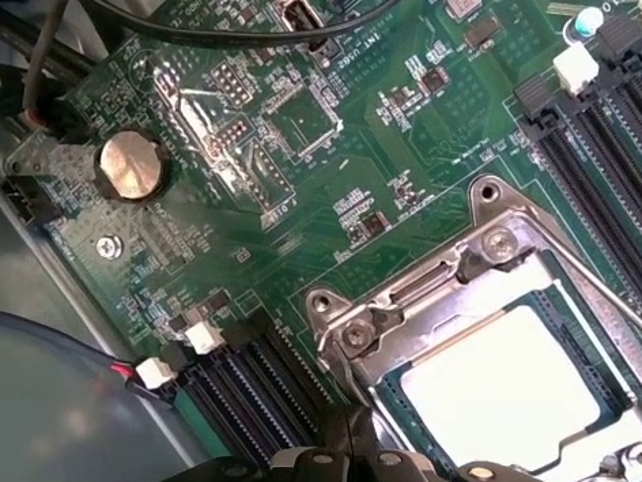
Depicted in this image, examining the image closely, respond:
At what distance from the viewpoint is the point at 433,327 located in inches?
5.74

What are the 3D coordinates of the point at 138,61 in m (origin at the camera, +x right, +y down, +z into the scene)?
(-0.054, -0.053, 0.159)

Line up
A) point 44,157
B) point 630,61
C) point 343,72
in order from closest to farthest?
point 630,61 → point 343,72 → point 44,157

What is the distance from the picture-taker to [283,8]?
0.135 m

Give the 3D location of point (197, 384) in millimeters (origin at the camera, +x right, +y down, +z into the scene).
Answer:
(-39, 45, 165)

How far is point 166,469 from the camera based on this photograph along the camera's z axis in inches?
6.22

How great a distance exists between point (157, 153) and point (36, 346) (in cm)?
6.4

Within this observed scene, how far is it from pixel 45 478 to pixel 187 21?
12.7 centimetres

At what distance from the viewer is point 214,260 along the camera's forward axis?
0.535 ft

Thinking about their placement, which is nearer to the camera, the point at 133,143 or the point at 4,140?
the point at 133,143

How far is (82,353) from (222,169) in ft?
0.225

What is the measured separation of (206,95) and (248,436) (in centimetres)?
10.6

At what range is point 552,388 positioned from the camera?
0.142 m

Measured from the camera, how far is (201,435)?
171 millimetres

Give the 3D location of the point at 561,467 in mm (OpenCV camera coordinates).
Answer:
(66, 63, 146)

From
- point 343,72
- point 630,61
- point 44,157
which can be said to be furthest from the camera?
point 44,157

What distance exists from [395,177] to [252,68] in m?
0.050

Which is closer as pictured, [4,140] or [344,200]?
[344,200]

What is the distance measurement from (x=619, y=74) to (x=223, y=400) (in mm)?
139

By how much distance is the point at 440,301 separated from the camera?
145 millimetres

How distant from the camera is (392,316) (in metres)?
0.150

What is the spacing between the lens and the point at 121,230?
0.168 meters
